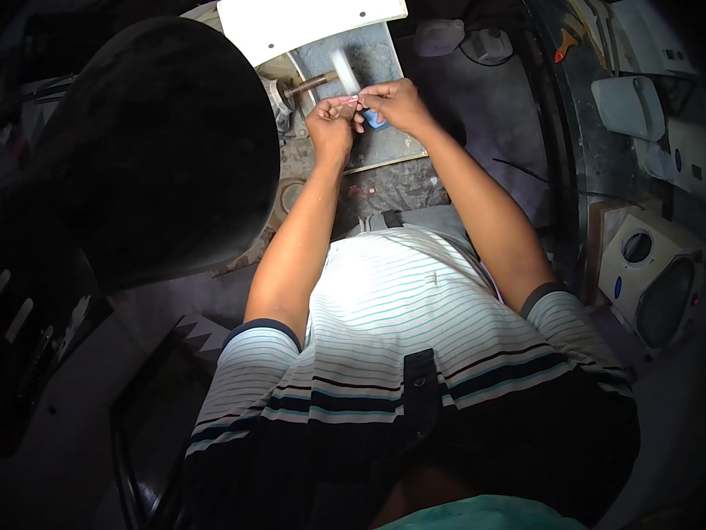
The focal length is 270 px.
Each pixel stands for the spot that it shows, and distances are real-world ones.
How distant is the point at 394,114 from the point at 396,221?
19.9 cm

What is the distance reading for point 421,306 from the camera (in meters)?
0.29

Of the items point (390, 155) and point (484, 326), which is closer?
point (484, 326)

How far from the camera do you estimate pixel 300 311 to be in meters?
0.37

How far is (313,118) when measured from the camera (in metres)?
0.39

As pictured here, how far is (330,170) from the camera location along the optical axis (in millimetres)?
403

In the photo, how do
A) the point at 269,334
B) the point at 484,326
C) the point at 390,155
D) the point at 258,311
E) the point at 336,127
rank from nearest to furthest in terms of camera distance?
the point at 484,326 → the point at 269,334 → the point at 258,311 → the point at 336,127 → the point at 390,155

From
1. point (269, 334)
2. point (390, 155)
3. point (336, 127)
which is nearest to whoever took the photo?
point (269, 334)

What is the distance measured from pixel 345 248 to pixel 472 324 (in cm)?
22.0

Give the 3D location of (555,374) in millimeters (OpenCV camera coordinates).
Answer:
(178, 91, 173)

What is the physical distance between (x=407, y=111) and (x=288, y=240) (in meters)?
0.26

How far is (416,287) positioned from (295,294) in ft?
0.54

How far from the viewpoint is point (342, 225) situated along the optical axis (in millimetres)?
642

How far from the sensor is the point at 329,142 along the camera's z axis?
1.281 ft

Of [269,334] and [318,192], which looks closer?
[269,334]

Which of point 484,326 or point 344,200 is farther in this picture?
point 344,200

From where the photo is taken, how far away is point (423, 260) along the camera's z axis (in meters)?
0.33

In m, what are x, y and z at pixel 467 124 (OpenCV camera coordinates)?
(0.549, -0.672, 1.086)

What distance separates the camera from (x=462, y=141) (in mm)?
1119

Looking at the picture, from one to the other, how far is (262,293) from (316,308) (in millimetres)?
87

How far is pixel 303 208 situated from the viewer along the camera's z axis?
0.39 metres

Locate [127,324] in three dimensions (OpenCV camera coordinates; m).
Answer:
(-2.197, 0.556, 1.920)

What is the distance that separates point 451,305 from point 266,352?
210 mm
